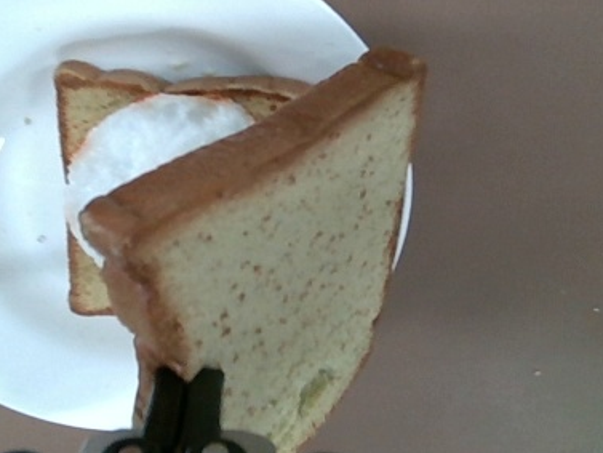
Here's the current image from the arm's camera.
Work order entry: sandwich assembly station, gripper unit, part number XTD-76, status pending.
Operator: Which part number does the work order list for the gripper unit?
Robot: Part number XTD-76
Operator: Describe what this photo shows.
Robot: A dark gripper at the bottom of the view is by a slice of bread with a brown crust. Behind it, another slice lies on a round plate with a round white item on top that looks like a fried egg. The plate rests on a plain brownish surface.
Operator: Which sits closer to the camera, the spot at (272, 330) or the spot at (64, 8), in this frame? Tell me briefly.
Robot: It looks like the spot at (272, 330) is nearer.
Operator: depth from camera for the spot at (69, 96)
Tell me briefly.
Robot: I'd estimate 22.8 cm.
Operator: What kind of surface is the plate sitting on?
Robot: The plate is on a plain, brownish surface.
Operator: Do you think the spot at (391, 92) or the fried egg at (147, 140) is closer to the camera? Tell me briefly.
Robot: Should be the spot at (391, 92).
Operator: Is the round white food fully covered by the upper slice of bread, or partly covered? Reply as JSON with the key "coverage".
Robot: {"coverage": "partly covered"}
